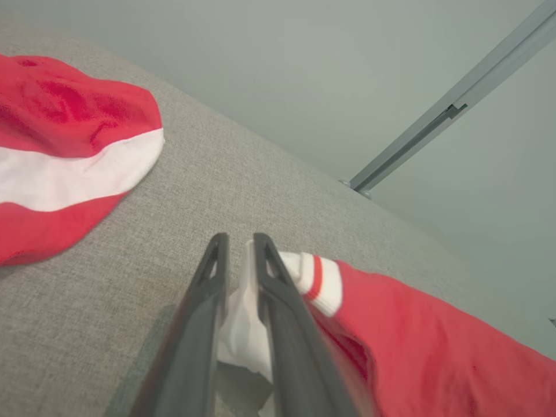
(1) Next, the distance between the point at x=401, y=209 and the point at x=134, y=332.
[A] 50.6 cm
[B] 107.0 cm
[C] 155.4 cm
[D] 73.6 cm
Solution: D
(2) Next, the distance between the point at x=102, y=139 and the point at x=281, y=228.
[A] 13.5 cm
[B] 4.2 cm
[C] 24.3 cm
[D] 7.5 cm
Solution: A
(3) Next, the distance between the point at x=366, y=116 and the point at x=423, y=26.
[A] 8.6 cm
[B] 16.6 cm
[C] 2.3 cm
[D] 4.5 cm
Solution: B
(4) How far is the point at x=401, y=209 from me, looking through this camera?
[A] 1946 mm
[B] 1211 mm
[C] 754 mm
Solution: C
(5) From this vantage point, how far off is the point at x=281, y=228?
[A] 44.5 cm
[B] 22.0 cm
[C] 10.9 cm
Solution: B
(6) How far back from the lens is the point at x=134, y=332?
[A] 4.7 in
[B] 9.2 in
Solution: A
